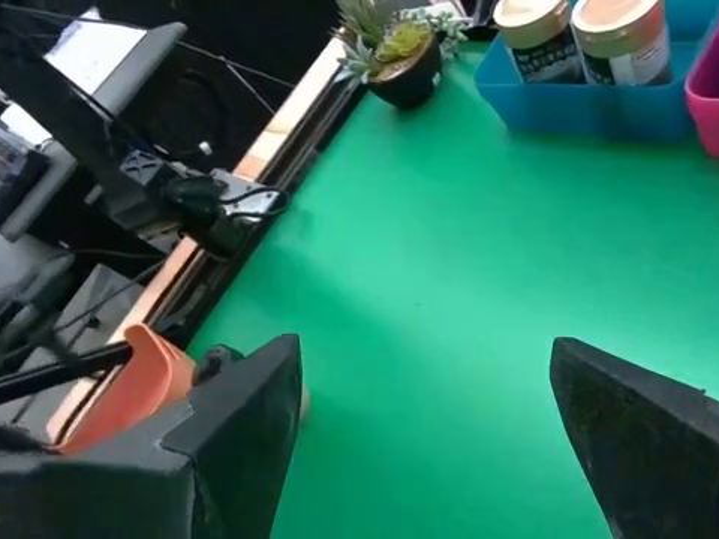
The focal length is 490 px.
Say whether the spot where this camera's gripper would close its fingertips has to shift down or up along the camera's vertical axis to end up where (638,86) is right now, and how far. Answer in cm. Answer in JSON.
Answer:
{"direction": "up", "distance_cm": 15.9}

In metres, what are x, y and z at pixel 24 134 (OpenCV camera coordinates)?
(-0.640, -0.260, 0.959)

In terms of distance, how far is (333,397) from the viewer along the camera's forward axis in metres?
0.457

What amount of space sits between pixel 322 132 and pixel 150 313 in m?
0.351

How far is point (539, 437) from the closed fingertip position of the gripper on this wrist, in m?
0.271

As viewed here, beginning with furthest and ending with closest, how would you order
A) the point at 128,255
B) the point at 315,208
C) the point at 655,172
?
the point at 128,255
the point at 315,208
the point at 655,172

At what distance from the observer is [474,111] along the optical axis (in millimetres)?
545

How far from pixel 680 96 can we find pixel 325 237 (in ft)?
1.228

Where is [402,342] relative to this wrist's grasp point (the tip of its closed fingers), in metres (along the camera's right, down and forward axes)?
(0.023, 0.047, 0.335)

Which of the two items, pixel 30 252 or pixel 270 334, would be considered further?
pixel 30 252

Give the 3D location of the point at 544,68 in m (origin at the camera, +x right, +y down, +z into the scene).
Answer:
(0.160, -0.174, 0.412)

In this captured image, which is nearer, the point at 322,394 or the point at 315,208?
the point at 322,394

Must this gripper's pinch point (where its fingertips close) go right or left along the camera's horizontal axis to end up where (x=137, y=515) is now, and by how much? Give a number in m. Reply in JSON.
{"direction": "left", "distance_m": 0.038}

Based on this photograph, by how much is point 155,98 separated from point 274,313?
602 mm

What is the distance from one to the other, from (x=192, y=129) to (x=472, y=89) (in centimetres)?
107.6

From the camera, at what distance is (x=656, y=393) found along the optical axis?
2.91 inches

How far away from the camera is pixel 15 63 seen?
46.1cm

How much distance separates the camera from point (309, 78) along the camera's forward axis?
0.806 metres

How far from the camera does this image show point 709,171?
1.176 feet

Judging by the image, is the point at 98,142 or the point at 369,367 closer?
the point at 369,367

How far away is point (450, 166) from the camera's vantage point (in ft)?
1.715

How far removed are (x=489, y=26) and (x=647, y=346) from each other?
1.411 ft

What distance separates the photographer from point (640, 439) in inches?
2.87

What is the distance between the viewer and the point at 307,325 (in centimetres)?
52.4

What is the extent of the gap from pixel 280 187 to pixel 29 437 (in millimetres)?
393

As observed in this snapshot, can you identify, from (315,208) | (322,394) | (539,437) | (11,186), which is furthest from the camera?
(11,186)

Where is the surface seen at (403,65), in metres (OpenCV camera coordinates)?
(0.051, -0.234, 0.555)
